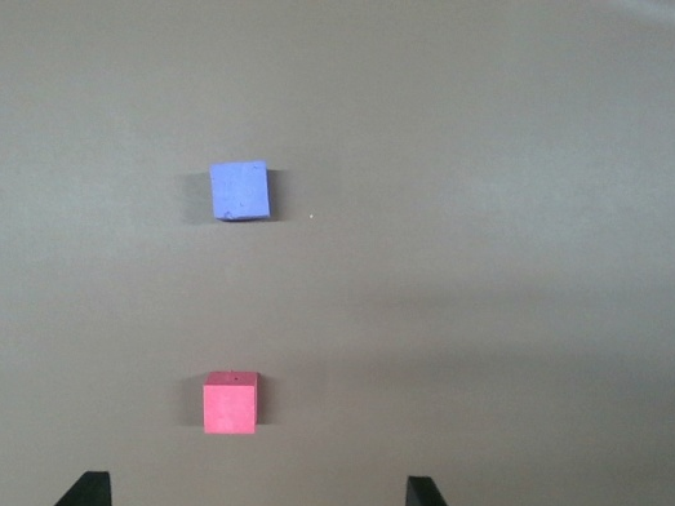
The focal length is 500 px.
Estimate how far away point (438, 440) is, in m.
0.661
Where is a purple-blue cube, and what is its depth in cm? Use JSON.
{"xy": [239, 181], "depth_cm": 54.9}
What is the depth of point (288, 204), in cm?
61.1
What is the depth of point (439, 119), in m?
0.598
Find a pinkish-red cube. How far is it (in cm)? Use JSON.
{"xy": [230, 393], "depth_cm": 58.5}
